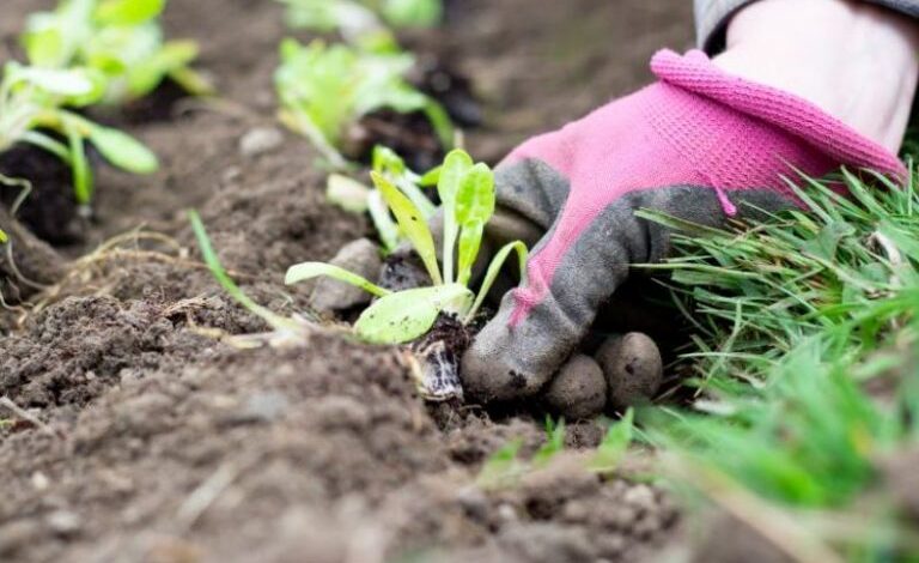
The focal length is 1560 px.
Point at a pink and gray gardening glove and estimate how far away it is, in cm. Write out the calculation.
Position in the image: (627, 174)
Endpoints: (462, 368), (789, 95)
Apparent size = √((789 − 462)² + (368 − 95)²) = 426 px
Real size ≈ 16.2 cm
Distance from the camera = focal length × real size / apparent size = 1560 × 16.2 / 426 = 59.3 cm
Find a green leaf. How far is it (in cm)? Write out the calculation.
Position in the image: (449, 203)
Endpoints: (445, 282), (455, 150)
Apparent size = √((455 − 445)² + (282 − 150)²) = 132 px
Real size ≈ 5.1 cm
Distance from the camera = focal length × real size / apparent size = 1560 × 5.1 / 132 = 60.3 cm
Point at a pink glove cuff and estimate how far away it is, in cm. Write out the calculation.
Position in the image: (768, 113)
Endpoints: (651, 70), (907, 173)
Apparent size = √((907 − 651)² + (173 − 70)²) = 276 px
Real size ≈ 10.5 cm
Distance from the camera = focal length × real size / apparent size = 1560 × 10.5 / 276 = 59.3 cm
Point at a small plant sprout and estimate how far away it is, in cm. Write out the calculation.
Position in the image: (445, 284)
Endpoints: (419, 389), (467, 155)
Apparent size = √((467 − 419)² + (389 − 155)²) = 239 px
Real size ≈ 9.0 cm
Distance from the camera = focal length × real size / apparent size = 1560 × 9.0 / 239 = 58.7 cm
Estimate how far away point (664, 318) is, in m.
0.628
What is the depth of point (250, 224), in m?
0.697
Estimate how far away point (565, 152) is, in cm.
62.6
